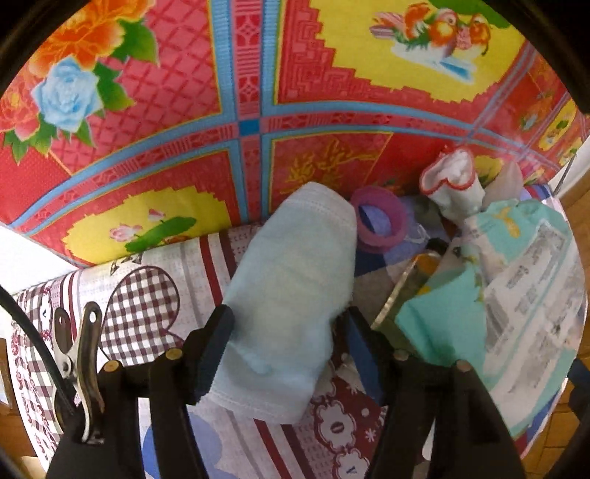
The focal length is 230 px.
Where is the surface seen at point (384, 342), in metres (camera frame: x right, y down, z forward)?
(0.040, 0.037, 0.080)

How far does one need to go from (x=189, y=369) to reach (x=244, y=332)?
42mm

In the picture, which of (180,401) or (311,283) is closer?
(180,401)

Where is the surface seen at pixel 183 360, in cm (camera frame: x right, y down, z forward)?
(-3.6, 3.8, 6.7)

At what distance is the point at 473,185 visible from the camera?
0.363 feet

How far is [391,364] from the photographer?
0.066m

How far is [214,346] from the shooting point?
8.2cm

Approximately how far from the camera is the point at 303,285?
10.7 cm

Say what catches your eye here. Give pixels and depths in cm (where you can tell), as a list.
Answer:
- torn teal wrapper (516,287)
- pale blue face mask (291,295): 10.5 cm
- heart-patterned sheet (148,295)
- purple ring (380,221)
- red flowered wall cloth (251,103)

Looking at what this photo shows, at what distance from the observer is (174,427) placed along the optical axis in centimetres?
3.9

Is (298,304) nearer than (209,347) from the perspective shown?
No

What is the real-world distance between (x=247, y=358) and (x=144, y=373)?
2.17 inches

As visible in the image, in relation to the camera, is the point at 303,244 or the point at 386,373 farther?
the point at 303,244

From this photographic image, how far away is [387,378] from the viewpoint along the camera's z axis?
61 mm

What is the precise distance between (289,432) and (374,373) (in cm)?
10.1

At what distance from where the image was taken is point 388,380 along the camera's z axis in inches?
2.38

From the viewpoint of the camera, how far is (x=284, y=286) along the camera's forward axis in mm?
106

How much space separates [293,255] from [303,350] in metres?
0.048
